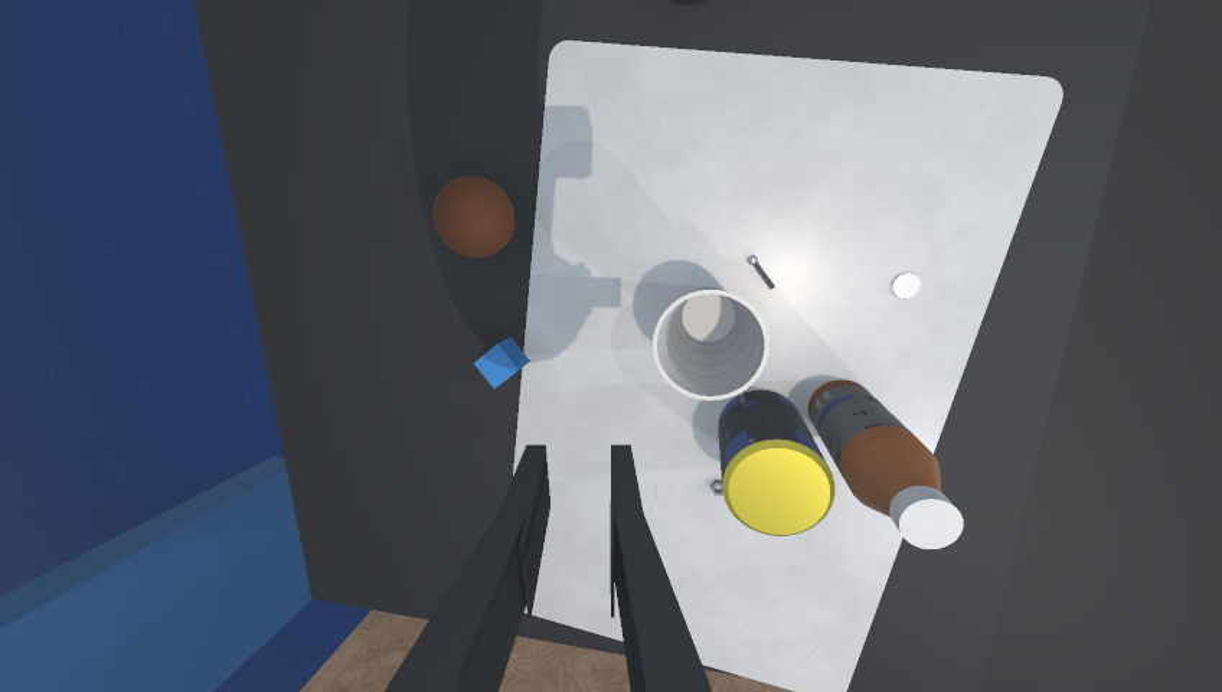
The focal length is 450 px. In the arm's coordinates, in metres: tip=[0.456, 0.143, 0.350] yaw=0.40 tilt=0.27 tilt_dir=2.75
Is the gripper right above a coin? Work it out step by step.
Coin: pixel (907, 286)
Going straight down, the gripper lands at: (666, 308)
Error right in the image ≈ 0.191 m
Error up in the image ≈ 0.022 m
Image right, in the arm's axes = (cos(yaw), sin(yaw)) = (cos(0.40), sin(0.40)) = (0.921, 0.389)
Image up, in the arm's axes = (-sin(yaw), cos(yaw)) = (-0.389, 0.921)
Move = error right × image right + error up × image up = 0.191 × (0.921, 0.389) + 0.022 × (-0.389, 0.921) = (0.167, 0.095) m
Target = tip + move = (0.456, 0.143) + (0.167, 0.095) = (0.623, 0.238) m
Distance to move = √(0.167² + 0.095²) = 0.192 m
Lined up (within 0.02 m)? 0.192 ≥ 0.02, so no
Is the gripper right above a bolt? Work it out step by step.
Bolt: pixel (761, 271)
Going straight down, the gripper lands at: (666, 308)
Error right in the image ≈ 0.079 m
Error up in the image ≈ 0.033 m
Image right, in the arm's axes = (cos(yaw), sin(yaw)) = (cos(0.40), sin(0.40)) = (0.921, 0.389)
Image up, in the arm's axes = (-sin(yaw), cos(yaw)) = (-0.389, 0.921)
Move = error right × image right + error up × image up = 0.079 × (0.921, 0.389) + 0.033 × (-0.389, 0.921) = (0.060, 0.061) m
Target = tip + move = (0.456, 0.143) + (0.060, 0.061) = (0.516, 0.204) m
Distance to move = √(0.060² + 0.061²) = 0.086 m
Lined up (within 0.02 m)? 0.086 ≥ 0.02, so no
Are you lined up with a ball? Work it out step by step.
Ball: pixel (473, 216)
Going straight down, the gripper lands at: (666, 308)
Error right in the image ≈ -0.148 m
Error up in the image ≈ 0.079 m
Image right, in the arm's axes = (cos(yaw), sin(yaw)) = (cos(0.40), sin(0.40)) = (0.921, 0.389)
Image up, in the arm's axes = (-sin(yaw), cos(yaw)) = (-0.389, 0.921)
Move = error right × image right + error up × image up = -0.148 × (0.921, 0.389) + 0.079 × (-0.389, 0.921) = (-0.167, 0.015) m
Target = tip + move = (0.456, 0.143) + (-0.167, 0.015) = (0.289, 0.158) m
Distance to move = √((-0.167)² + 0.015²) = 0.168 m
Lined up (within 0.02 m)? 0.168 ≥ 0.02, so no
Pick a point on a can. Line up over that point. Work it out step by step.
Can: pixel (771, 466)
Going straight down, the gripper lands at: (666, 308)
Error right in the image ≈ 0.082 m
Error up in the image ≈ -0.089 m
Image right, in the arm's axes = (cos(yaw), sin(yaw)) = (cos(0.40), sin(0.40)) = (0.921, 0.389)
Image up, in the arm's axes = (-sin(yaw), cos(yaw)) = (-0.389, 0.921)
Move = error right × image right + error up × image up = 0.082 × (0.921, 0.389) + (-0.089) × (-0.389, 0.921) = (0.110, -0.050) m
Target = tip + move = (0.456, 0.143) + (0.110, -0.050) = (0.566, 0.093) m
Distance to move = √(0.110² + (-0.050)²) = 0.121 m
Already lined up (within 0.02 m)? 0.121 ≥ 0.02, so no
